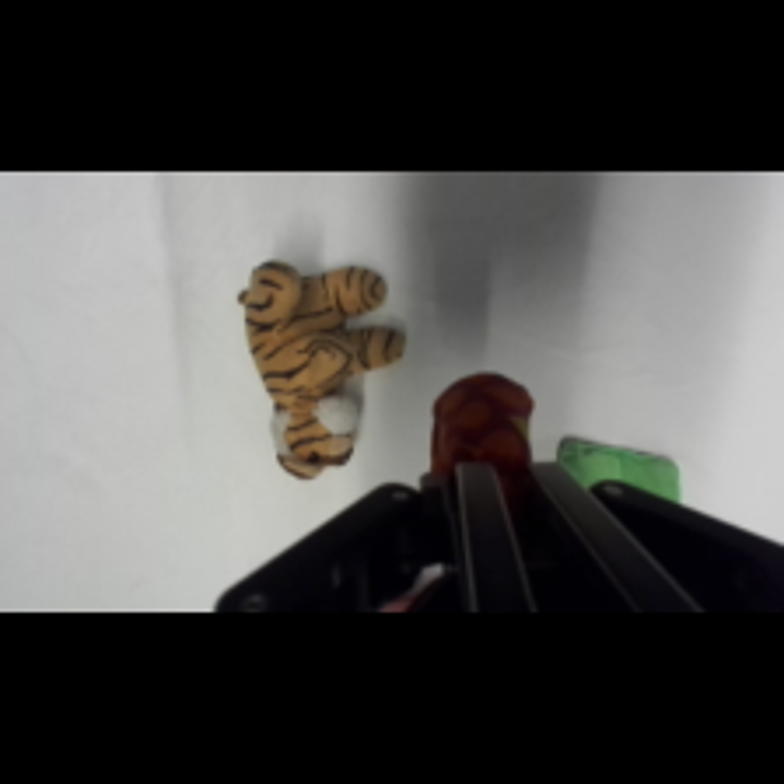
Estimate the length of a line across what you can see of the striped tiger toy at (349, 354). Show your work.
Actual size ~ 9.3 cm
Endpoints: (261, 377), (403, 341)
Apparent size = sqrt((403 - 261)**2 + (377 - 341)**2) = 146 px
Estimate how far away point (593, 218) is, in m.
0.270
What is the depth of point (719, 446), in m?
0.297
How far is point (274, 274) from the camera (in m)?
0.218
